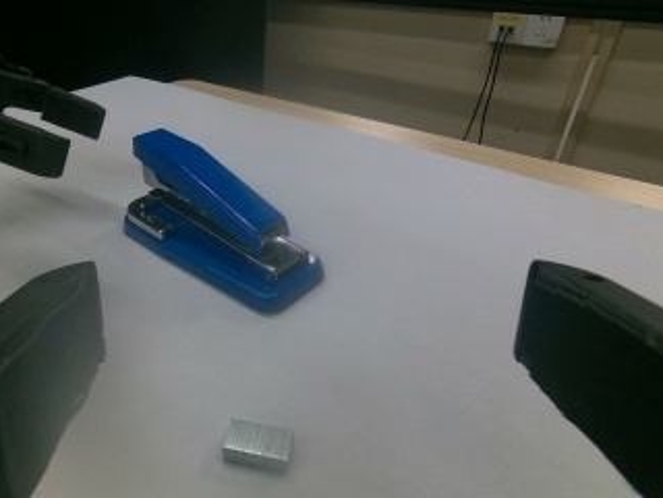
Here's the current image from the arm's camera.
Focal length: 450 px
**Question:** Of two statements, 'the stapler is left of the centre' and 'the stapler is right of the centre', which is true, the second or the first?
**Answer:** the first

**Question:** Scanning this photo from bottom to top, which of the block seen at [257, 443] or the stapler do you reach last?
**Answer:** the stapler

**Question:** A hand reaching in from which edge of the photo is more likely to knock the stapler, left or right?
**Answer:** left

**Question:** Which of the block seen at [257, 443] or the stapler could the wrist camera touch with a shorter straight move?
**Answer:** the block

